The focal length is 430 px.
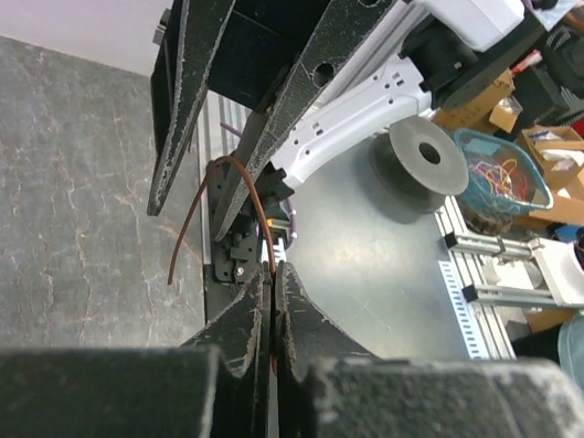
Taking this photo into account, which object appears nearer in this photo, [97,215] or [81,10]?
[97,215]

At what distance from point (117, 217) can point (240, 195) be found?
0.41m

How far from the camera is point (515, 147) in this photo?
4.674 feet

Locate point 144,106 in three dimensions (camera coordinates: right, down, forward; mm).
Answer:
(-230, -175, 662)

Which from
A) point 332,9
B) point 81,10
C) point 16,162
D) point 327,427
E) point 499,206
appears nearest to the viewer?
point 327,427

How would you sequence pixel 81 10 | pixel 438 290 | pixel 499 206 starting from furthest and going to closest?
1. pixel 499 206
2. pixel 438 290
3. pixel 81 10

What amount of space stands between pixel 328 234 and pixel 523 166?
3.334 feet

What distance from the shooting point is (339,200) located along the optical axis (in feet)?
2.54

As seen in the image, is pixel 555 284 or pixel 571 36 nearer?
pixel 555 284

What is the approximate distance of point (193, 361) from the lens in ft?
0.11

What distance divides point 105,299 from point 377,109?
37.7cm

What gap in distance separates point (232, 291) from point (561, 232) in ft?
8.82

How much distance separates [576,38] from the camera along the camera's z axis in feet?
11.62

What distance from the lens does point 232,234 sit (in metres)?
0.60

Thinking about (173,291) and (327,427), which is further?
(173,291)

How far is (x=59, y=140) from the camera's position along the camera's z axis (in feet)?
1.84

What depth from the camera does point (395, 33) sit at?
2.418 feet

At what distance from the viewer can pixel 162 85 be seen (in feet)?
0.65

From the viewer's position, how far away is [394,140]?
83.9 centimetres

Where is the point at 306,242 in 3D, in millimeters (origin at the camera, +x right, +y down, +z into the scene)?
(22, 37, 688)

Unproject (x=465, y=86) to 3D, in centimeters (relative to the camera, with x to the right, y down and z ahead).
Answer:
(18.4, -14.1, 46.3)

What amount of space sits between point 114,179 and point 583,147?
98.43 inches

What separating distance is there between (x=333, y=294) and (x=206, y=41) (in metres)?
0.55
